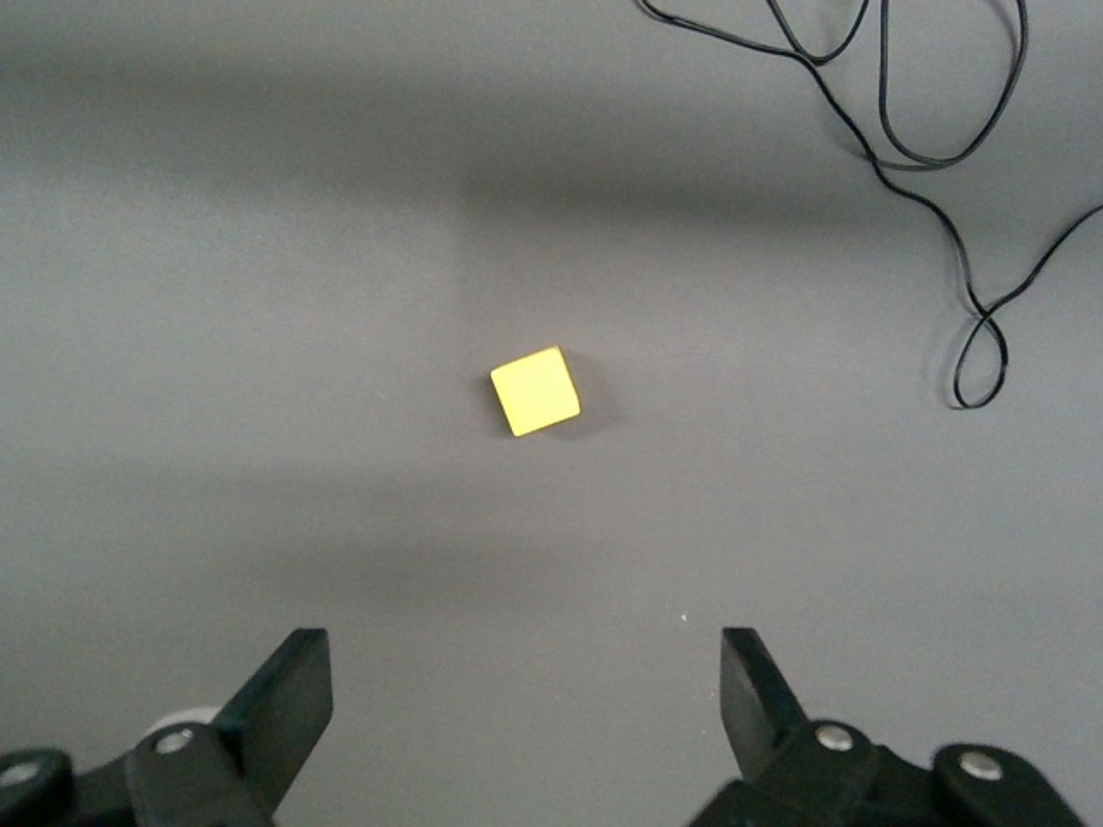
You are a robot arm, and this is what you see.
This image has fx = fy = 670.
Q: How far from the camera would you say the yellow block at (535, 386) is? Tell me briefly.
A: Maybe 47.1 cm.
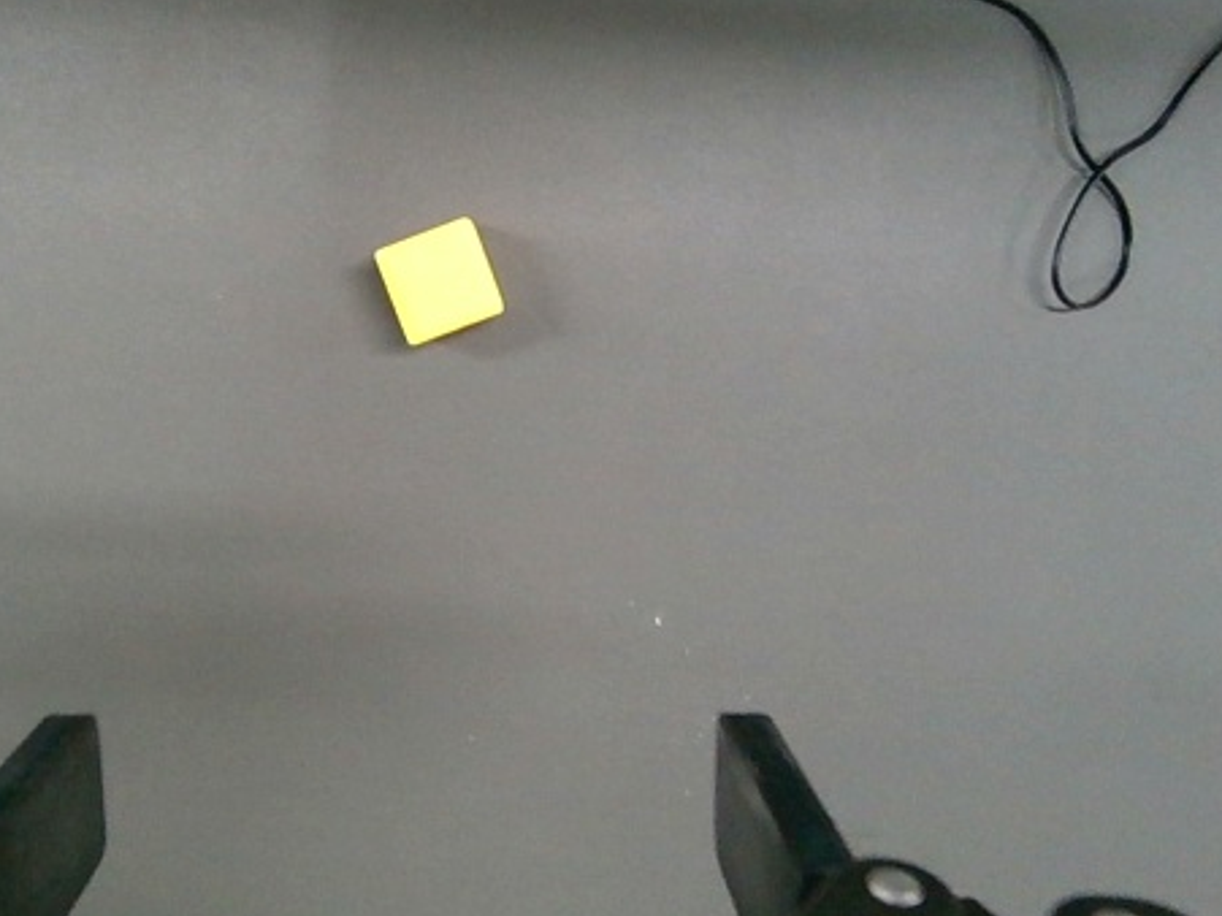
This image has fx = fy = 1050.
Q: How far from the camera would you say the yellow block at (440, 283) is? Tell me briefly.
A: Maybe 51.4 cm.
